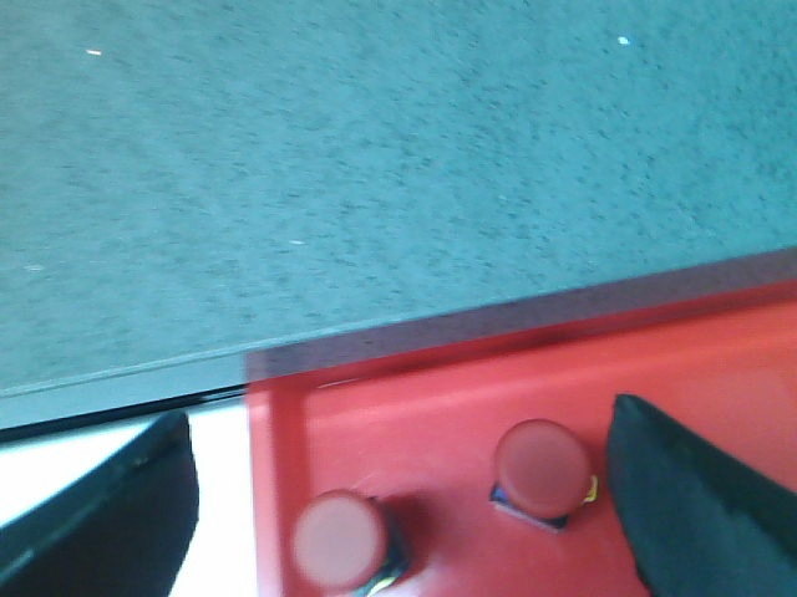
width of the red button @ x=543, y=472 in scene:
35 millimeters
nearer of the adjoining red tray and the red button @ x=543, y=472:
the red button
